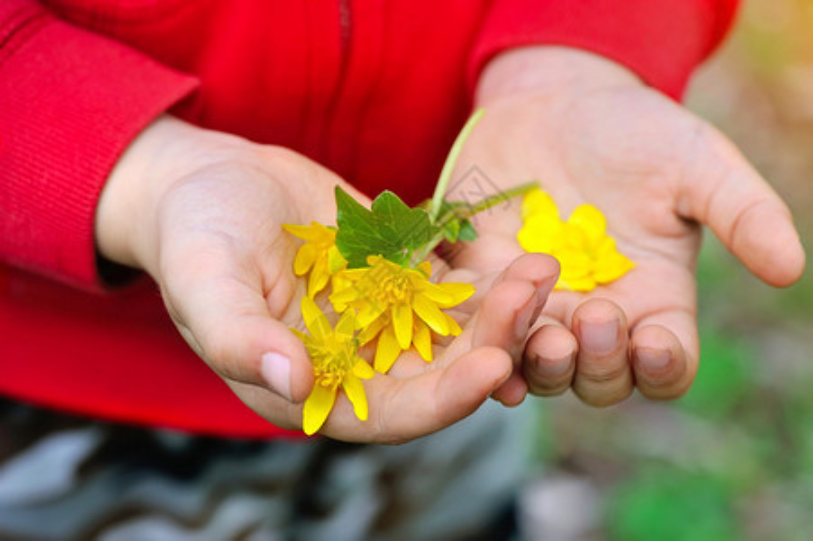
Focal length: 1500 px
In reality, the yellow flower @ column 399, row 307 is 33 mm wide.
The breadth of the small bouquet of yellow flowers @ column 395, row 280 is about 51 mm.
